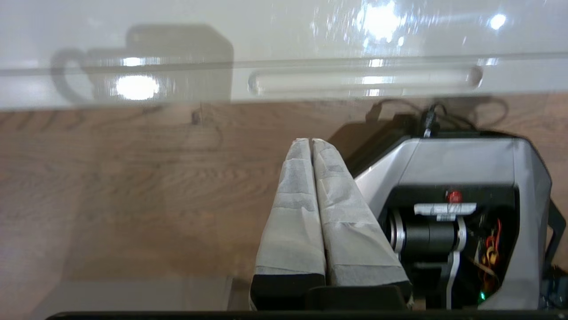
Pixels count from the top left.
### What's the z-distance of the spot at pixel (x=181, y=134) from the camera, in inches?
Approx. 30.8 in.

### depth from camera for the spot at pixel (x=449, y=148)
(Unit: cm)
Approx. 53.9 cm.

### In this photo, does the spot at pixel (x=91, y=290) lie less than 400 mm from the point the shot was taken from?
No.

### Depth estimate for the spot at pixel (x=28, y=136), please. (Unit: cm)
Approx. 77.7 cm.

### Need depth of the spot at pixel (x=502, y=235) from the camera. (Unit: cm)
Approx. 64.9 cm.

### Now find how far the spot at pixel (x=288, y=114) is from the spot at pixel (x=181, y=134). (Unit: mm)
Approx. 295 mm.

